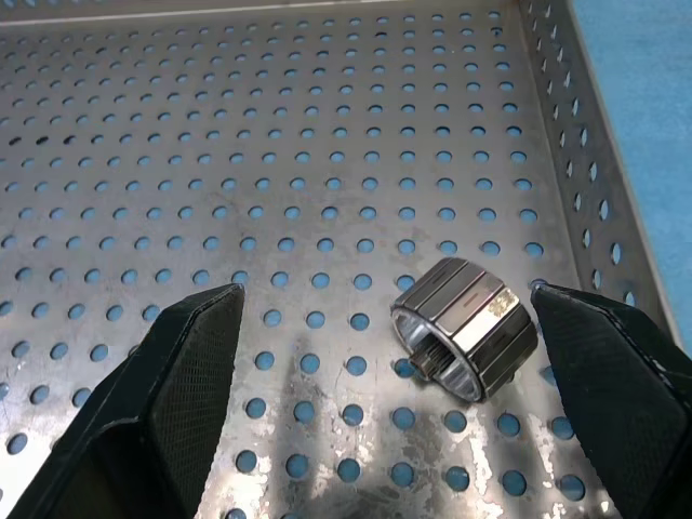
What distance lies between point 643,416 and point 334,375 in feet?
0.268

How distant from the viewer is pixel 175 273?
154 millimetres

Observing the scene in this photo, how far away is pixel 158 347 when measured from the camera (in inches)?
2.71

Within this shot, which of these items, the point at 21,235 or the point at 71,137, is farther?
the point at 71,137

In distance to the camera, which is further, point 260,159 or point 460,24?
point 460,24

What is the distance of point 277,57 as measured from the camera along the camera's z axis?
0.705ft

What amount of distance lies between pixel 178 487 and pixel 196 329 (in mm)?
25

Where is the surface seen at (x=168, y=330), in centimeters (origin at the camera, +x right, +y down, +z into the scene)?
(-3.0, 1.2, 7.3)

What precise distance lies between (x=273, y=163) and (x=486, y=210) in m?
0.087

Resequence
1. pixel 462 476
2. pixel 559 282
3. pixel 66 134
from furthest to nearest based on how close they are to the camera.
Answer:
pixel 66 134
pixel 559 282
pixel 462 476

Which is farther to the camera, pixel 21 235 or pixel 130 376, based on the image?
pixel 21 235

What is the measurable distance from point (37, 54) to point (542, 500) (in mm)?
319

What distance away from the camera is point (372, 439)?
119mm

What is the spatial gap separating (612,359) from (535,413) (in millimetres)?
53

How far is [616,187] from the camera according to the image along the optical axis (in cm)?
11.6

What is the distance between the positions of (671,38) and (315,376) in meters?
0.216

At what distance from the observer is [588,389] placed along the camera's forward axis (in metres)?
0.080

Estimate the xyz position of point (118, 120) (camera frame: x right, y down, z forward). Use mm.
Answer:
(-106, -69, 203)

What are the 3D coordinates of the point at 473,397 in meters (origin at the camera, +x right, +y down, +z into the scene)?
(0.037, 0.037, 0.117)

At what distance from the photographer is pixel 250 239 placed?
160 millimetres

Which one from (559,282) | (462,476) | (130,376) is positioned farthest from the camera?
(559,282)

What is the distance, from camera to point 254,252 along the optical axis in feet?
0.510

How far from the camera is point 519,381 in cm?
12.3
